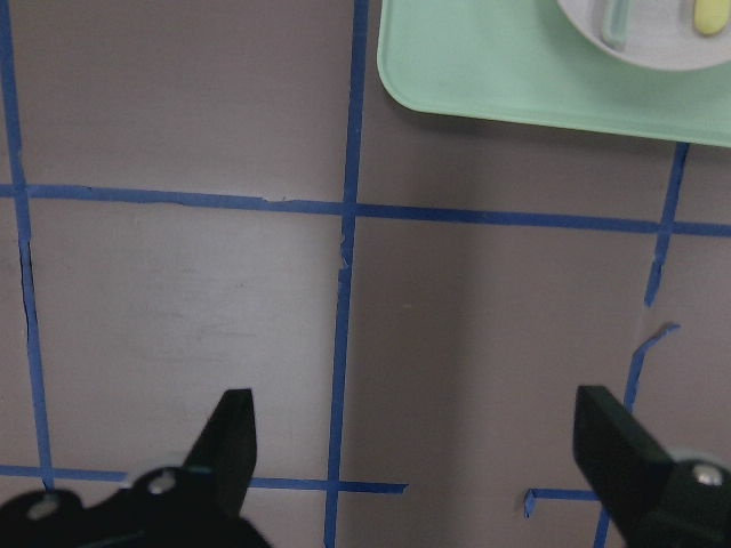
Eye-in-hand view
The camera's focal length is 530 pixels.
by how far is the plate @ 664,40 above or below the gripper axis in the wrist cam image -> Up: 15.1 cm.
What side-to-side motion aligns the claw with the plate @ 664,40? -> Right: 18.2 cm.
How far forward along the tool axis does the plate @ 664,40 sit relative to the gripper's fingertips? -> 24.7 cm.
